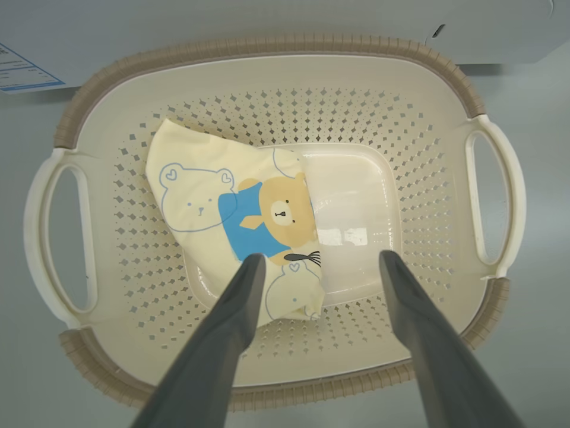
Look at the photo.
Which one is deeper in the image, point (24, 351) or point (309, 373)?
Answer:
point (24, 351)
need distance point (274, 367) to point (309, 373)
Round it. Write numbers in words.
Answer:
one inch
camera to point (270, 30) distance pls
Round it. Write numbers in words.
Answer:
eight inches
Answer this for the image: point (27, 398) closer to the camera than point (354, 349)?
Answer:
nope
